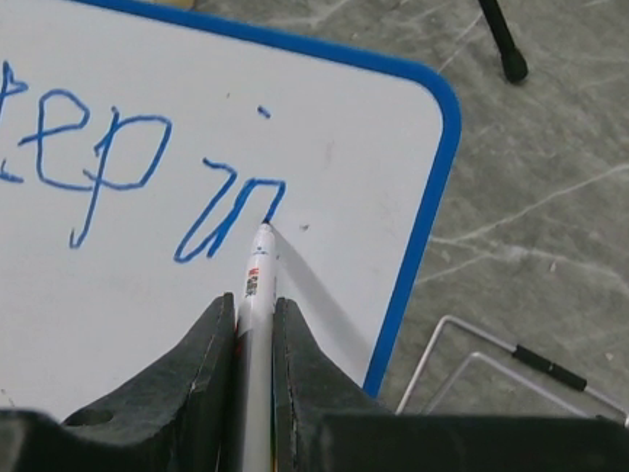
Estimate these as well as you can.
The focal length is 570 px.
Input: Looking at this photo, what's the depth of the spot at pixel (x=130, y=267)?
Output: About 21.8 cm from the camera.
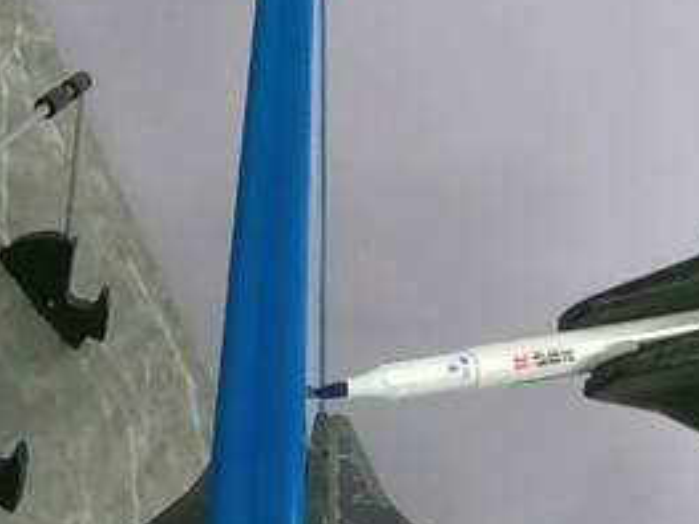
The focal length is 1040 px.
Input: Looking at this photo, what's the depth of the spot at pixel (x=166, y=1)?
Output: About 79.0 cm from the camera.
